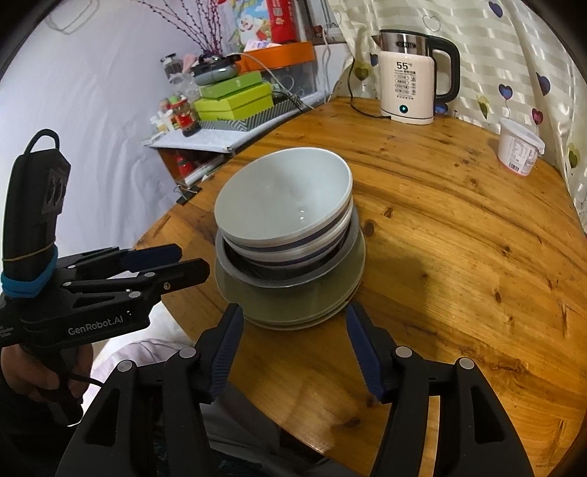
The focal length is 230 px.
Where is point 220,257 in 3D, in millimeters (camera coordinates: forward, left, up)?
(185, 62, -7)

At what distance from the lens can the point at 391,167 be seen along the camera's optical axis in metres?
0.32

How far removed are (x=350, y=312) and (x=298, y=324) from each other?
3.08 inches

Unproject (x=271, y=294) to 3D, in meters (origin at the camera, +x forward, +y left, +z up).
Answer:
(0.188, 0.018, -0.038)

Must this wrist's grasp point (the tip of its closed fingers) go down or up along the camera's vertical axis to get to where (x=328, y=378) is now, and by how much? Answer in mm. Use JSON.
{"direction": "down", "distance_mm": 72}

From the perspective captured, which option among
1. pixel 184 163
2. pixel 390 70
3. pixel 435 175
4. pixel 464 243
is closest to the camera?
pixel 464 243

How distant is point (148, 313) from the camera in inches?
3.86

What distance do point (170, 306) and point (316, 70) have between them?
2.873 feet

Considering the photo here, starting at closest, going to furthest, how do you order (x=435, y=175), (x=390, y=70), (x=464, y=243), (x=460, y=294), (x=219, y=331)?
(x=219, y=331)
(x=460, y=294)
(x=464, y=243)
(x=435, y=175)
(x=390, y=70)

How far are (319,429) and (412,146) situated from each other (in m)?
0.45

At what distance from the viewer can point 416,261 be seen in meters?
0.21

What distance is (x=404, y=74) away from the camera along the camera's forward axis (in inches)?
13.23

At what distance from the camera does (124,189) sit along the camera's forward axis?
0.86 m

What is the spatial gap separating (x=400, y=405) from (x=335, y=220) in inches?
4.63

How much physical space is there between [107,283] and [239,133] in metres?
0.56

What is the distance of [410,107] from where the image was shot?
39.2cm

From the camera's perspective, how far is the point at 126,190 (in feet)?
2.87

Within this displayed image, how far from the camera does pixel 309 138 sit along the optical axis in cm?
43.1

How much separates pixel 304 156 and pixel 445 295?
7.60 inches

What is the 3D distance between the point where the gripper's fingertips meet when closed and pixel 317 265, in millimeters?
46

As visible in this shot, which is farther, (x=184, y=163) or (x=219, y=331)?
(x=184, y=163)

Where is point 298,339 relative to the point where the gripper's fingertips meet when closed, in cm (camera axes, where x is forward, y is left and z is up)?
(6.3, -0.4, -4.5)

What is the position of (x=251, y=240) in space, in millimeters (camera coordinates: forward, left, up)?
(143, 26, 6)

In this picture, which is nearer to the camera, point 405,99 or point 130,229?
point 405,99

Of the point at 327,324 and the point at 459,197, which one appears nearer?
the point at 327,324

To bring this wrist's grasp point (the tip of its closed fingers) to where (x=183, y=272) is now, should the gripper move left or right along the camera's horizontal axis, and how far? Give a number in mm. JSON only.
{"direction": "left", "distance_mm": 76}

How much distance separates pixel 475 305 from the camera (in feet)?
0.55
